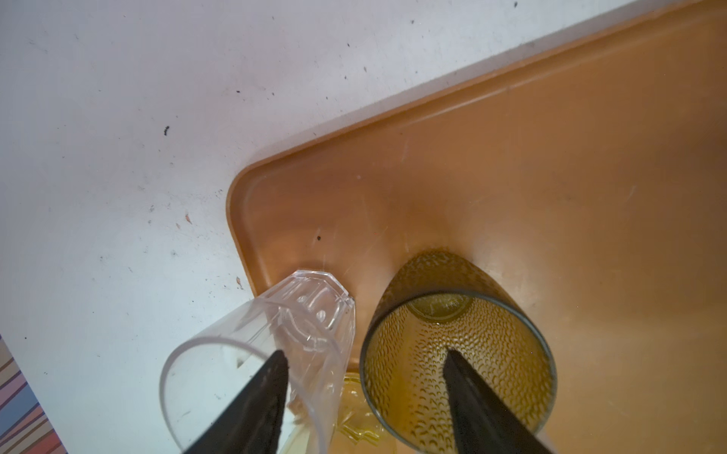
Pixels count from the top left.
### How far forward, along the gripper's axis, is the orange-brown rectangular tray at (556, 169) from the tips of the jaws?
The forward offset of the orange-brown rectangular tray at (556, 169) from the gripper's fingertips along the tool axis is 82mm.

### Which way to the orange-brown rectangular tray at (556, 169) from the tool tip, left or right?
Horizontally, the orange-brown rectangular tray at (556, 169) is offset from the gripper to the right.

